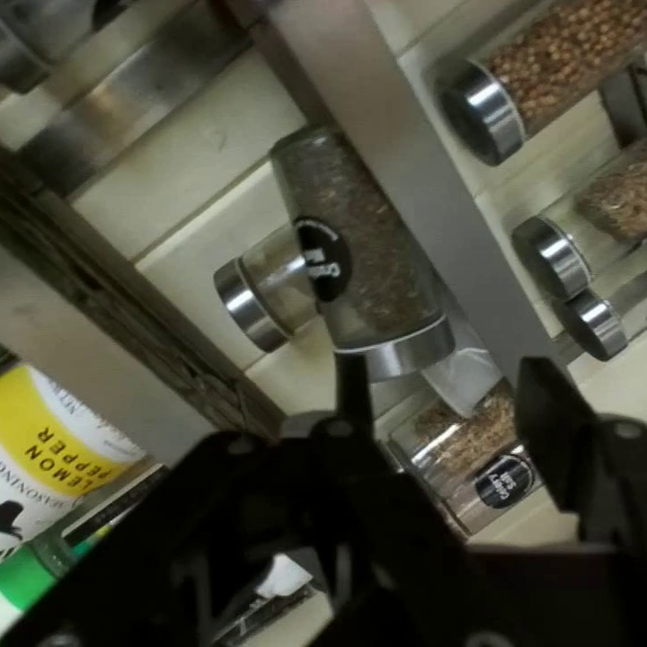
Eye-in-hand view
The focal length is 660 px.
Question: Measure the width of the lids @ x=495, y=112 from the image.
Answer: 4.3 cm.

